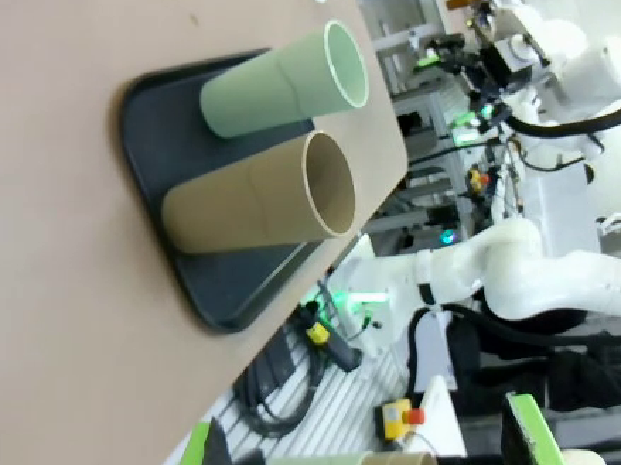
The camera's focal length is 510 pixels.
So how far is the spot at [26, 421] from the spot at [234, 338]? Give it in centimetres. 23.3
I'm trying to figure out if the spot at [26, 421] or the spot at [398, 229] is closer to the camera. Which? spot at [26, 421]
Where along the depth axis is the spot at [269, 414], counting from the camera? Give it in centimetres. 75.0
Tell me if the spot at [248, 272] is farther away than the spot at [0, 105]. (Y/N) Y
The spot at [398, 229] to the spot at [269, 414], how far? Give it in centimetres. 152.0
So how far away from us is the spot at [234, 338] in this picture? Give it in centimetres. 49.2
